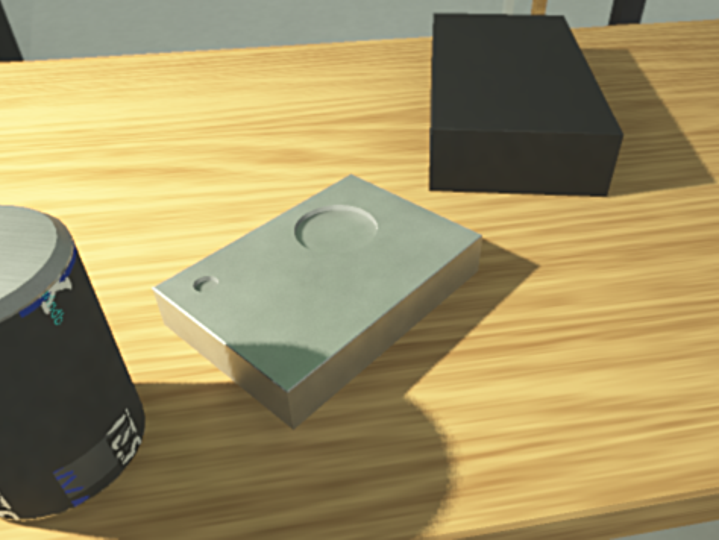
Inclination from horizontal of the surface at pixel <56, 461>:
90 degrees
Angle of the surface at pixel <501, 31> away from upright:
90 degrees
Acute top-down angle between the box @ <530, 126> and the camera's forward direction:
7 degrees
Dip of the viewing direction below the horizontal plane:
40 degrees
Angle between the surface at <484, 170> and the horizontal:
90 degrees
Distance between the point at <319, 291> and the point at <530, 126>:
19 centimetres
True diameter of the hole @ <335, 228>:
5 centimetres
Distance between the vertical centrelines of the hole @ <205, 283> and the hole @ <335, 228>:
8 centimetres
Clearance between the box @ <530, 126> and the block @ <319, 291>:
5 centimetres
